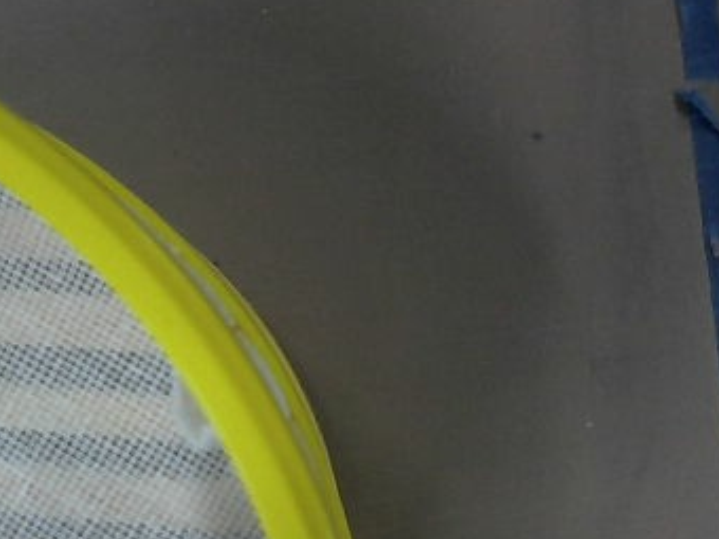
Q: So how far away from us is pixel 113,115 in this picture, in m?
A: 0.249 m
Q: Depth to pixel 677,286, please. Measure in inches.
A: 10.1 in
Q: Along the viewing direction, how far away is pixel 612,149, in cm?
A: 25.6 cm
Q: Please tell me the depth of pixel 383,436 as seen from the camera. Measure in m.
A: 0.251 m
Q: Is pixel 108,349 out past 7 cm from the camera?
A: yep
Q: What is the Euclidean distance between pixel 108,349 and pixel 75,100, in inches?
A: 4.7 in
